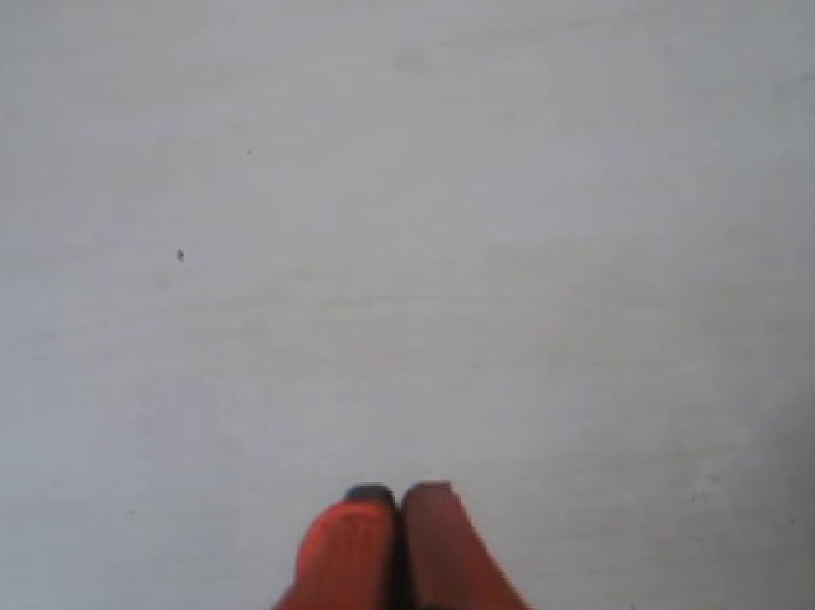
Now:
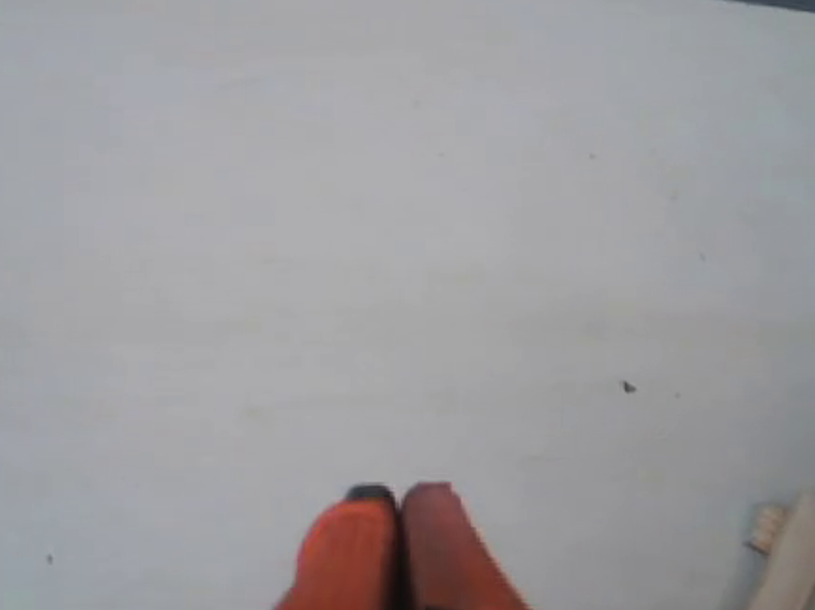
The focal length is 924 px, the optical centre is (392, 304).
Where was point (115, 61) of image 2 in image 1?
out of view
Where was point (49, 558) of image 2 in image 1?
[177, 256]
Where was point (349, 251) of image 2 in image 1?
out of view
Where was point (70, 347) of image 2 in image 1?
[162, 2]
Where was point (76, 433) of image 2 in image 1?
[185, 107]
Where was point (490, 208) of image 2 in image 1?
out of view
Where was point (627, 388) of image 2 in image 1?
out of view
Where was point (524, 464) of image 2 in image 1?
[786, 85]
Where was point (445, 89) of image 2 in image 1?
out of view
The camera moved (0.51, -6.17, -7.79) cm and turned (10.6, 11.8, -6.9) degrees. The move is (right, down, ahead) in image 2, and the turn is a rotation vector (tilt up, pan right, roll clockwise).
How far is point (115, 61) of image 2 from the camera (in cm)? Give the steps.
Same point in image 1: out of view, so can't triangulate
Depth ≈ 37.1 cm
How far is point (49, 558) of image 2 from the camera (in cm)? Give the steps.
Same point in image 1: (177, 256)
Lens distortion: small
Corrected for the turn = (177, 256) rotated by (-10.6, -11.8, 6.9) degrees = (-41, 391)
Shift in y = 391 − 558 = -167 px
Pixels from centre = 391 − 304 = 87 px
Depth = (focal length × move down − pixels from centre × move ahead) ÷ shift = (924 × (-6.17) − 87 × (-7.79)) ÷ (-167) = (-5701.08 − (-677.73)) ÷ (-167) = -5023.35 ÷ (-167) = 30.1 cm
